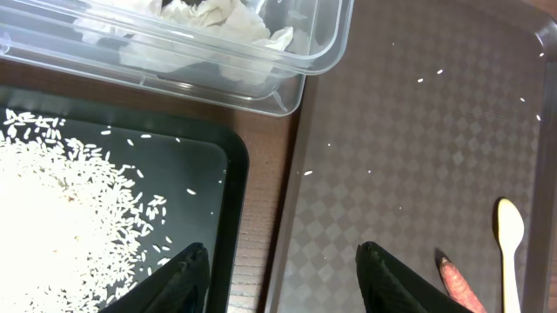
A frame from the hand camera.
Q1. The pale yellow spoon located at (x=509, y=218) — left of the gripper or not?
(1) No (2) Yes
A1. (1) No

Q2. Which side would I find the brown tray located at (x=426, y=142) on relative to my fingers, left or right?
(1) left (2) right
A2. (2) right

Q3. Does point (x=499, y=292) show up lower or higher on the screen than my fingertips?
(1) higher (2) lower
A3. (2) lower

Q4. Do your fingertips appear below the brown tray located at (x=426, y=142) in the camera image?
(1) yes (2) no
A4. (1) yes

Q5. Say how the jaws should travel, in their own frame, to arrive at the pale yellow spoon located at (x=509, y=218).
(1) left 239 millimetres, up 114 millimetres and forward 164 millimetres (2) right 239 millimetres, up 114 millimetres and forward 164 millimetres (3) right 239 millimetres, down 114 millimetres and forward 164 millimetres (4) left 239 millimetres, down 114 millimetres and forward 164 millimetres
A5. (3) right 239 millimetres, down 114 millimetres and forward 164 millimetres

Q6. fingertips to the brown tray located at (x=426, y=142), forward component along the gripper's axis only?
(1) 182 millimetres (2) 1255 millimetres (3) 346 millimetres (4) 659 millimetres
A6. (1) 182 millimetres

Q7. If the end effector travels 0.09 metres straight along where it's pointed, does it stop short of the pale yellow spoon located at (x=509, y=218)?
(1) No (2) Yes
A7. (2) Yes

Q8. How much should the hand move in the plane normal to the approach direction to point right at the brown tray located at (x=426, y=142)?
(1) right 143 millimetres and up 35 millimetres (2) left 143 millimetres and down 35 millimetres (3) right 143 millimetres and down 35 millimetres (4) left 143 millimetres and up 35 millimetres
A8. (3) right 143 millimetres and down 35 millimetres

